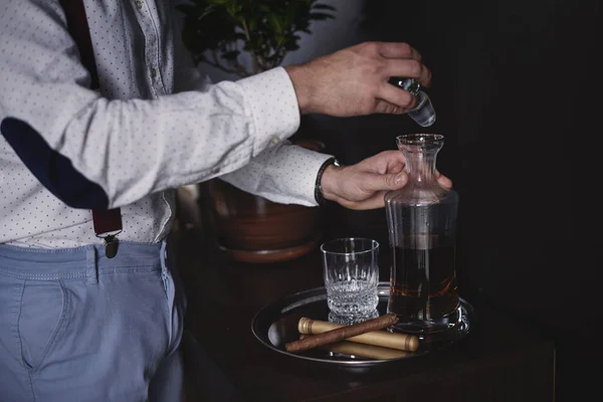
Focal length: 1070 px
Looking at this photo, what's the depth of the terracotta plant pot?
About 1.76 meters
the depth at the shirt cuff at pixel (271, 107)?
About 1.19 meters
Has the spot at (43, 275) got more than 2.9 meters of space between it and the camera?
No
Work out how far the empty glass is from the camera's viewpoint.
About 1.43 meters
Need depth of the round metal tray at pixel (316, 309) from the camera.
About 1.50 meters
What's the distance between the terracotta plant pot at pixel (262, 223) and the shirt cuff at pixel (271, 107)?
About 0.59 meters
